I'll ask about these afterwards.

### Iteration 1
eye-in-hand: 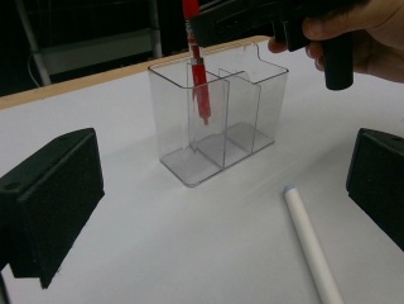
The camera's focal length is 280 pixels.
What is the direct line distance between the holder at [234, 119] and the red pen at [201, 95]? 52 millimetres
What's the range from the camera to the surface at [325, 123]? 359 millimetres

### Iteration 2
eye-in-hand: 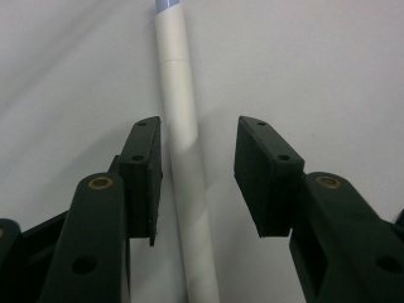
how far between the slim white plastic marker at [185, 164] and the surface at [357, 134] 88 millimetres

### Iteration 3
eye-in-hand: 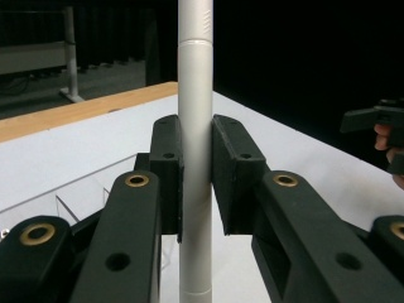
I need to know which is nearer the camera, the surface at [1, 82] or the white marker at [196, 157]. the white marker at [196, 157]
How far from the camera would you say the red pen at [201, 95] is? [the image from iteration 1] 215 millimetres
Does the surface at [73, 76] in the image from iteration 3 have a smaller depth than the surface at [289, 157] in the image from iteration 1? no
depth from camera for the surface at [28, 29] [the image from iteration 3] 1777 millimetres
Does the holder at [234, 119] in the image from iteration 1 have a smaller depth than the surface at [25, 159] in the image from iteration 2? no
